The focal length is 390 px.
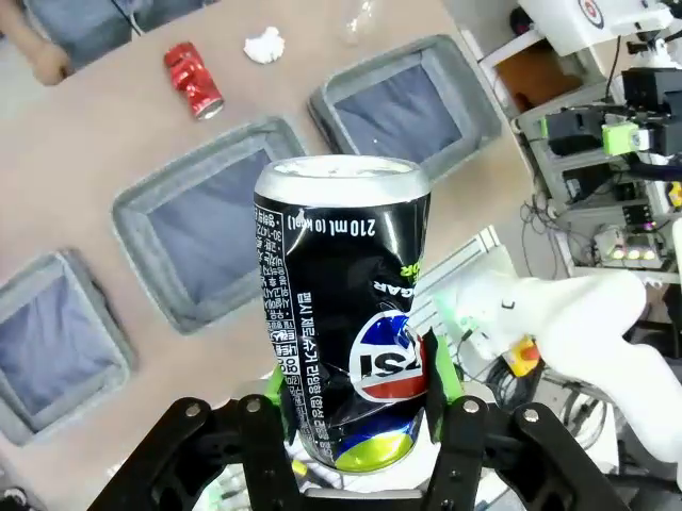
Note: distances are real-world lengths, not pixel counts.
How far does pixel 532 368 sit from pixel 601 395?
0.248 metres

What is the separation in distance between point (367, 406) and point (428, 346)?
30mm

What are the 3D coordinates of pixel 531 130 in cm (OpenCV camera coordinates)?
(93.5, -65.4, 171.0)

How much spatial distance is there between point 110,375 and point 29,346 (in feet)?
0.516

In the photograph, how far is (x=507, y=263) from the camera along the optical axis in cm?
88.2

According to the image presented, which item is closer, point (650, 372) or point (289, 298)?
point (289, 298)

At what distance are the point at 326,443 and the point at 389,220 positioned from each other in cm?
8.3

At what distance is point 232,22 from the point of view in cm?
55.3

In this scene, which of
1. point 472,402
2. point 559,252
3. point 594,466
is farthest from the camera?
point 559,252

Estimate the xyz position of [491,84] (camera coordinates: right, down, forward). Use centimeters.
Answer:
(72.7, -87.0, 168.2)

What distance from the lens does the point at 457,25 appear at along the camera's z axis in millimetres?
1690

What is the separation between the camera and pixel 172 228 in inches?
21.22

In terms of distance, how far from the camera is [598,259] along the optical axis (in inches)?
81.13

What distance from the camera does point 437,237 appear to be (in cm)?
68.2

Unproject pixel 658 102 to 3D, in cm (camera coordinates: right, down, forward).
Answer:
(29.2, -14.7, 25.2)

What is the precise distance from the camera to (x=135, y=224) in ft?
1.690

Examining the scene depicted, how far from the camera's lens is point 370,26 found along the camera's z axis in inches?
24.61

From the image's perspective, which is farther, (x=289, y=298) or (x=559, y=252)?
(x=559, y=252)

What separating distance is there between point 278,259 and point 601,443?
1.324m

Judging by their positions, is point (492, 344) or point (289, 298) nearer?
point (289, 298)

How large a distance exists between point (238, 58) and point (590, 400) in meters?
1.169

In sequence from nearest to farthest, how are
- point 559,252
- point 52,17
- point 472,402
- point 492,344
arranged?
point 472,402
point 52,17
point 492,344
point 559,252

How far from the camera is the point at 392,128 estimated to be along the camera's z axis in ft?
2.107
